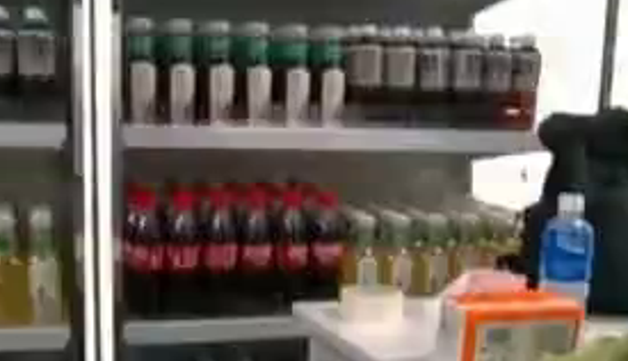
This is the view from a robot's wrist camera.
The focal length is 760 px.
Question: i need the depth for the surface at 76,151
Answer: 3.9 feet

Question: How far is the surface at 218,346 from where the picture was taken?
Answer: 5.1 feet

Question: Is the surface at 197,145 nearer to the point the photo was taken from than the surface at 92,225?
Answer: no

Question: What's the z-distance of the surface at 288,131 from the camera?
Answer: 4.7 feet

